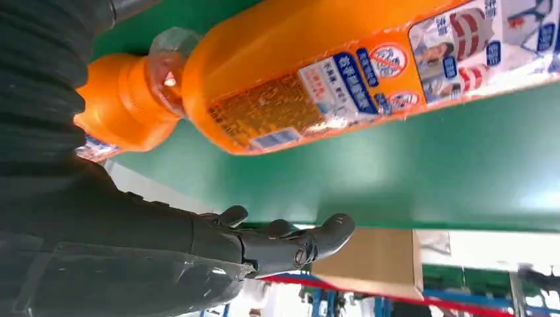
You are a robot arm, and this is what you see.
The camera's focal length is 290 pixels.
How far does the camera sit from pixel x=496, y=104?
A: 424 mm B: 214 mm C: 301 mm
B

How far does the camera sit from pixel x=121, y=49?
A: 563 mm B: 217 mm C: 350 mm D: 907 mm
B

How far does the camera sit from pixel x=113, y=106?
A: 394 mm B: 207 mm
B

